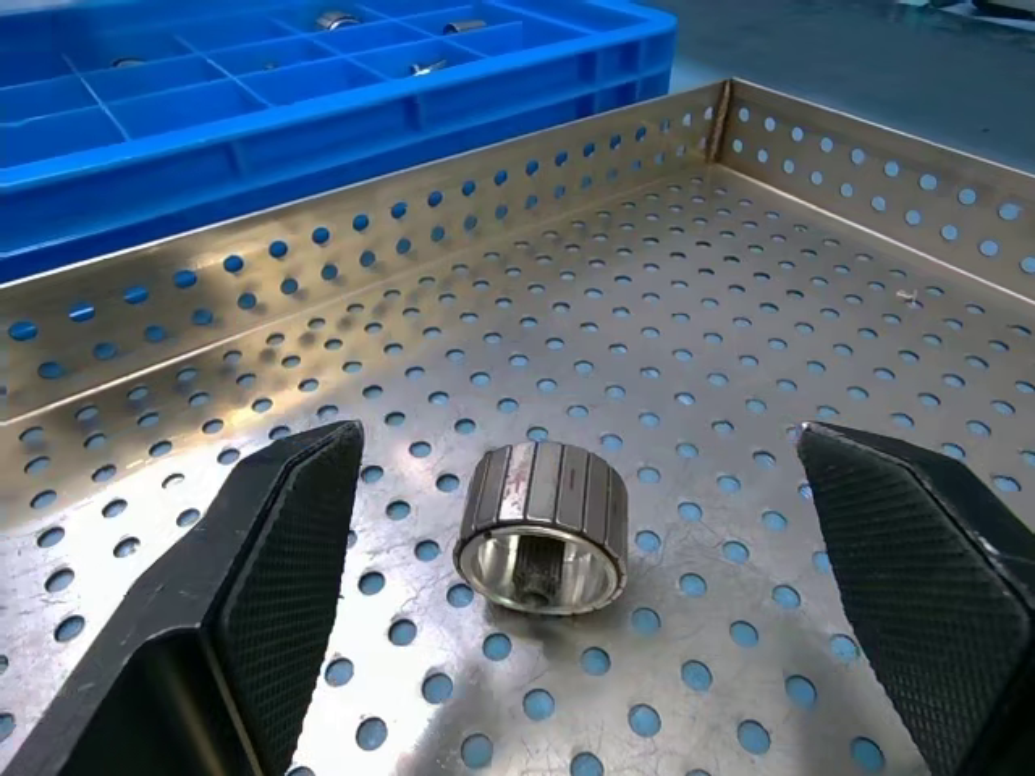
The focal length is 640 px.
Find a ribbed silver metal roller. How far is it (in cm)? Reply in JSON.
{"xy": [526, 480], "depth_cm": 12.7}
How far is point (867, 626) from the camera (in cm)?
8.3
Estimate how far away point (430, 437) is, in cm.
18.4
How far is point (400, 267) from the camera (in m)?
0.243
